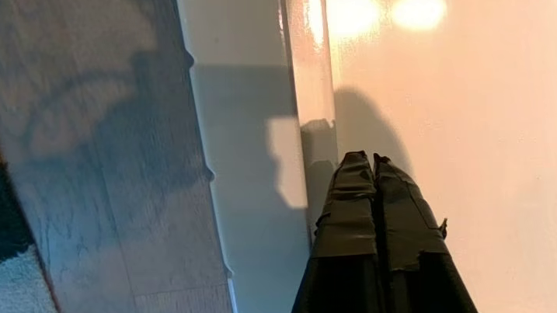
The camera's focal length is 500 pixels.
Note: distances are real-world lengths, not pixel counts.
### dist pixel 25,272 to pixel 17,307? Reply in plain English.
It's about 4.7 centimetres.

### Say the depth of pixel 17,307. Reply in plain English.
Roughly 56.5 centimetres.

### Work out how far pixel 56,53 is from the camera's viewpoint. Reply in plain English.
49.8 centimetres from the camera.

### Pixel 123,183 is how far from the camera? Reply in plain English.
It's 53.6 centimetres away.

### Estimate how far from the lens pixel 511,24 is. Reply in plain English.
Close to 22.0 centimetres.

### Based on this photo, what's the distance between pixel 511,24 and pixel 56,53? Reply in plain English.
Best guess: 41.9 centimetres.

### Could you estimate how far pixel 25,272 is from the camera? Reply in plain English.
I'd say 55.2 centimetres.

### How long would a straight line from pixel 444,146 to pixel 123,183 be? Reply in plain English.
My estimate is 38.6 centimetres.

